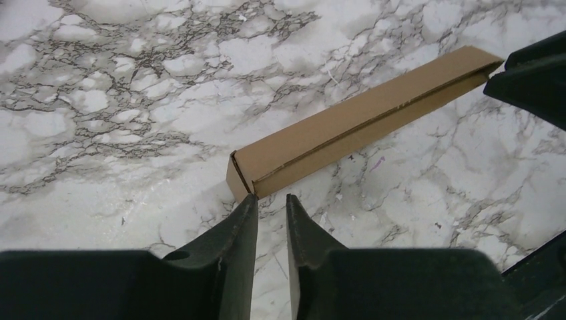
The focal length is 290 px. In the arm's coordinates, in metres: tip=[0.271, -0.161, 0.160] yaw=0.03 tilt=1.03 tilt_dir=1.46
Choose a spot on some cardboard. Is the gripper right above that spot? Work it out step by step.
Cardboard: at (279, 159)
Spot straight below the gripper: (243, 202)
Error right in the picture ~ 0.008 m
Error up in the picture ~ 0.023 m
Picture right, in the arm's axes = (cos(yaw), sin(yaw)) = (cos(0.03), sin(0.03)) = (1.000, 0.030)
Picture up, in the arm's axes = (-sin(yaw), cos(yaw)) = (-0.030, 1.000)
Move = error right * picture right + error up * picture up = 0.008 * (1.000, 0.030) + 0.023 * (-0.030, 1.000) = (0.007, 0.023) m
New position = tip + move = (0.271, -0.161) + (0.007, 0.023) = (0.278, -0.138) m
Length of the move = sqrt(0.007**2 + 0.023**2) = 0.024 m
Lined up (within 0.02 m)? 0.024 >= 0.02, so no
